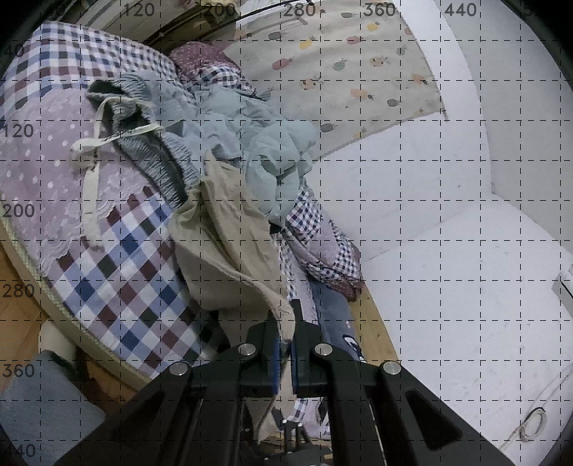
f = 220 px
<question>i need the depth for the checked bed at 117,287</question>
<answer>241 mm</answer>
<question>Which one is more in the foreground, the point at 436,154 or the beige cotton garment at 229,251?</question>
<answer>The beige cotton garment at 229,251</answer>
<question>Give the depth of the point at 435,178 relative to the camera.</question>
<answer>1566 mm</answer>
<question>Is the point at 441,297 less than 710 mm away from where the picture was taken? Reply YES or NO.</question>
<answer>NO</answer>
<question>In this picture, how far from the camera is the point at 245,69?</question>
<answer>1119 mm</answer>
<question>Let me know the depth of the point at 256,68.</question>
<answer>1120 mm</answer>
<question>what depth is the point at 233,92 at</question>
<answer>788 mm</answer>
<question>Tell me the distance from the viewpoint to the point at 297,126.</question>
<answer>863 mm</answer>
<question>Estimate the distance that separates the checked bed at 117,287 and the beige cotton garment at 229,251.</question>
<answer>271 mm</answer>
